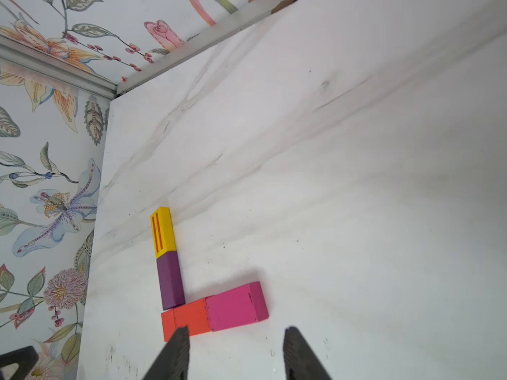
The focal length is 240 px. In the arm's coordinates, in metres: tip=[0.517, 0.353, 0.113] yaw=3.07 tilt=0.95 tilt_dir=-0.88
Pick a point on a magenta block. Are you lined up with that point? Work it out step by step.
Magenta block: at (236, 308)
Where the gripper would land if it went straight down: (334, 304)
Offset right in the picture ~ -0.078 m
Offset up in the picture ~ -0.012 m
Picture right, in the arm's axes = (cos(yaw), sin(yaw)) = (cos(3.07), sin(3.07)) = (-0.997, 0.072)
Picture up, in the arm's axes = (-sin(yaw), cos(yaw)) = (-0.072, -0.997)
Move = offset right * picture right + offset up * picture up = -0.078 * (-0.997, 0.072) + (-0.012) * (-0.072, -0.997) = (0.079, 0.006) m
Target = tip + move = (0.517, 0.353) + (0.079, 0.006) = (0.596, 0.359) m
Distance to move = sqrt(0.079**2 + 0.006**2) = 0.079 m
Lined up (within 0.02 m)? 0.079 >= 0.02, so no
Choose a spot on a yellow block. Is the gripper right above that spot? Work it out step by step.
Yellow block: at (162, 226)
Where the gripper would land if it went straight down: (334, 304)
Offset right in the picture ~ -0.205 m
Offset up in the picture ~ 0.061 m
Picture right, in the arm's axes = (cos(yaw), sin(yaw)) = (cos(3.07), sin(3.07)) = (-0.997, 0.072)
Picture up, in the arm's axes = (-sin(yaw), cos(yaw)) = (-0.072, -0.997)
Move = offset right * picture right + offset up * picture up = -0.205 * (-0.997, 0.072) + 0.061 * (-0.072, -0.997) = (0.200, -0.076) m
Target = tip + move = (0.517, 0.353) + (0.200, -0.076) = (0.717, 0.277) m
Distance to move = sqrt(0.200**2 + (-0.076)**2) = 0.214 m
Lined up (within 0.02 m)? 0.214 >= 0.02, so no
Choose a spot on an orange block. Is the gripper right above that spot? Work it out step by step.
Orange block: at (188, 315)
Where the gripper would land if it went straight down: (334, 304)
Offset right in the picture ~ -0.145 m
Offset up in the picture ~ -0.028 m
Picture right, in the arm's axes = (cos(yaw), sin(yaw)) = (cos(3.07), sin(3.07)) = (-0.997, 0.072)
Picture up, in the arm's axes = (-sin(yaw), cos(yaw)) = (-0.072, -0.997)
Move = offset right * picture right + offset up * picture up = -0.145 * (-0.997, 0.072) + (-0.028) * (-0.072, -0.997) = (0.147, 0.017) m
Target = tip + move = (0.517, 0.353) + (0.147, 0.017) = (0.664, 0.370) m
Distance to move = sqrt(0.147**2 + 0.017**2) = 0.148 m
Lined up (within 0.02 m)? 0.148 >= 0.02, so no
